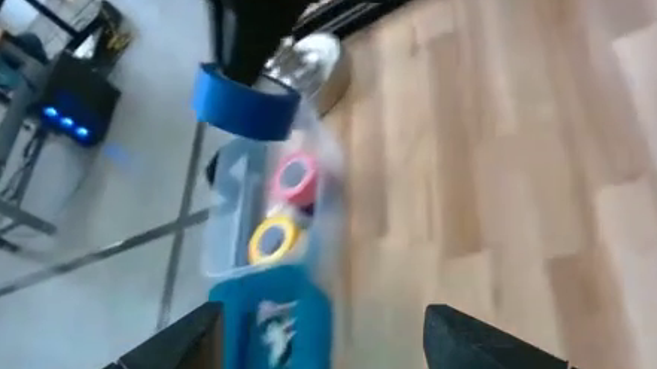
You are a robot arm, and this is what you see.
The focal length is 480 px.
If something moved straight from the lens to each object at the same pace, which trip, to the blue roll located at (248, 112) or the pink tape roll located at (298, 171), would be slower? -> the pink tape roll
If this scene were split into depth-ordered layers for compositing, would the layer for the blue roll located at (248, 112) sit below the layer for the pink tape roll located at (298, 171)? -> no
